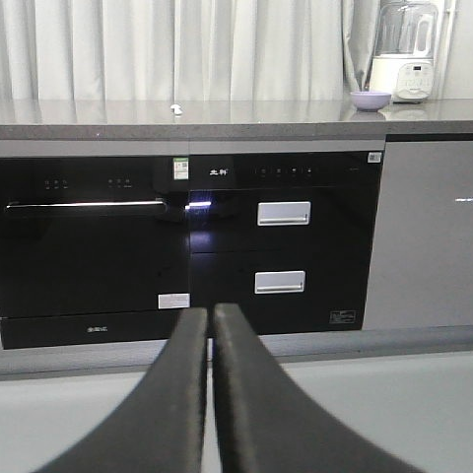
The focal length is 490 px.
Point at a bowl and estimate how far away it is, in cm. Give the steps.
Pixel: (370, 101)
Edge pixels: (352, 101), (389, 101)
Apparent span = 389 - 352 = 37 px
Real span: about 11.6 cm
Distance = focal length * real span / apparent span = 490 * 11.6 / 37 = 153.6 cm
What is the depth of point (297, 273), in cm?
157.1
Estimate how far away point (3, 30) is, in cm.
184.2
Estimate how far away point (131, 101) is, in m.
1.864
